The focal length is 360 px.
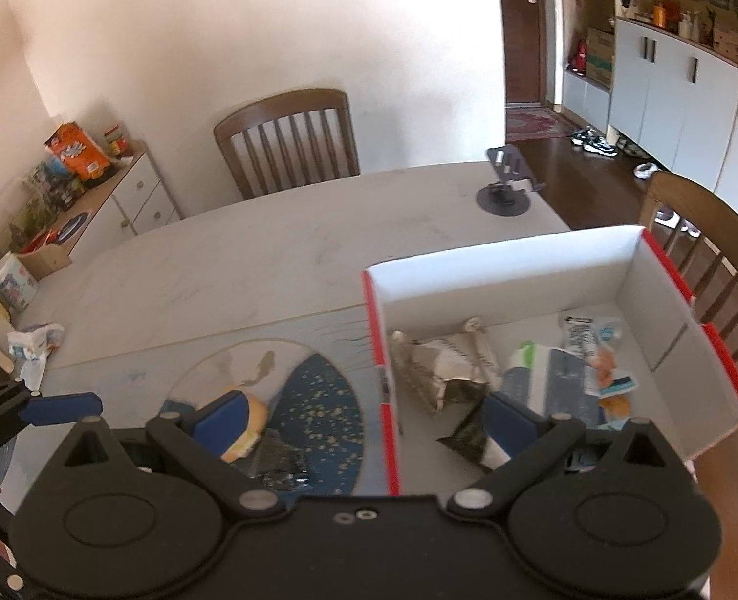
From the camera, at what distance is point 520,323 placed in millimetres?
352

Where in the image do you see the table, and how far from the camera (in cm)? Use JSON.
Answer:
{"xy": [253, 261], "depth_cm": 49.7}

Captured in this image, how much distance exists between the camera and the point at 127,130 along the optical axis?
0.977m

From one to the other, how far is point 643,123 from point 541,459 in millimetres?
2430

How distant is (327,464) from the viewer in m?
0.294

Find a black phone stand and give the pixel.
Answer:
(505, 191)

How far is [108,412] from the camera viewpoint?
361mm

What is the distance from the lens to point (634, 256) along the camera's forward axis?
0.295 meters

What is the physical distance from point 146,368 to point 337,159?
0.969 meters

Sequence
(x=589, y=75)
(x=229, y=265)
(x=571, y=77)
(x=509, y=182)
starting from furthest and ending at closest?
(x=571, y=77) → (x=589, y=75) → (x=229, y=265) → (x=509, y=182)

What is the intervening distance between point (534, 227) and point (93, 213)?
1030 mm

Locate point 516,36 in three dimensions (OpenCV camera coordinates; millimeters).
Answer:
(1136, -2038, 2095)

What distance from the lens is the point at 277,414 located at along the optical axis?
33.5 centimetres

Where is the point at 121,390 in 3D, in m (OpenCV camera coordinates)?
(-0.320, 0.115, 0.382)

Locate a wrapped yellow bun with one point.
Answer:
[249, 428]

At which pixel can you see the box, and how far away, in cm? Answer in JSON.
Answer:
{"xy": [656, 305], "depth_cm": 26.6}

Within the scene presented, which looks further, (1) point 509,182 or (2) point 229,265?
(2) point 229,265

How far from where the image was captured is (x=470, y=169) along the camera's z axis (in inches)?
22.35

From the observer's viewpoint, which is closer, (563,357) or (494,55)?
(563,357)

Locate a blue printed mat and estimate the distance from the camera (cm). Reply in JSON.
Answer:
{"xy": [322, 406], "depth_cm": 33.3}

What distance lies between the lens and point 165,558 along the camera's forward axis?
34 mm

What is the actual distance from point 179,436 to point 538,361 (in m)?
0.260
